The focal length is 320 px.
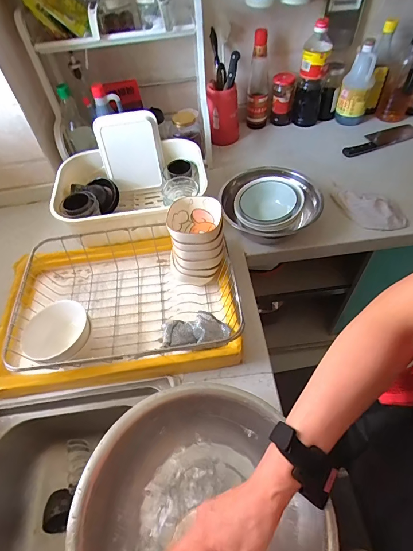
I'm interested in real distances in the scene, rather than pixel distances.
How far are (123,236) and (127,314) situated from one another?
6.56 inches

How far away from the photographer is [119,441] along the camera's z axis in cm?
44.2

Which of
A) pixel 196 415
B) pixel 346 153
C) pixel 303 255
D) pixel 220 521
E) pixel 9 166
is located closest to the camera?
pixel 220 521

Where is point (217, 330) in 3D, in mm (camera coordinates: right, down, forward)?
(20, 98, 575)

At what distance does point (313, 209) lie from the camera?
29.03 inches

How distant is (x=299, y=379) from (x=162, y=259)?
0.859 metres

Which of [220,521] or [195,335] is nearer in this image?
[220,521]

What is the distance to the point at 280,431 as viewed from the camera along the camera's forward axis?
1.079 ft

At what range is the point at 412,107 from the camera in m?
1.045

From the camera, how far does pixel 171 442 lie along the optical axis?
1.530 feet

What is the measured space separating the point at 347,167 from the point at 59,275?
32.63 inches

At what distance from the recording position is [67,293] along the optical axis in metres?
0.670

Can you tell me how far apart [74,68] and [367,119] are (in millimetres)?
866

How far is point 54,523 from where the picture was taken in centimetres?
55.9

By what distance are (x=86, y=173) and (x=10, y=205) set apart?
26.7 cm

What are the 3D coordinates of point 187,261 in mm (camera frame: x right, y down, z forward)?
(-35, -26, 591)

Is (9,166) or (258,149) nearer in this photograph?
(9,166)

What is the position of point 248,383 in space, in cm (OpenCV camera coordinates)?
(7.2, 18.6, 56.0)

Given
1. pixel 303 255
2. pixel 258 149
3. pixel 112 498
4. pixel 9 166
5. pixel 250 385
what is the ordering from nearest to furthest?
pixel 112 498 → pixel 250 385 → pixel 303 255 → pixel 9 166 → pixel 258 149

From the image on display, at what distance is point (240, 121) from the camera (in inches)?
39.51

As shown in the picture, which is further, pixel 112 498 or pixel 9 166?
pixel 9 166

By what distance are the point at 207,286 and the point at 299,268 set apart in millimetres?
451

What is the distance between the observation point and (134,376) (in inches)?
21.97
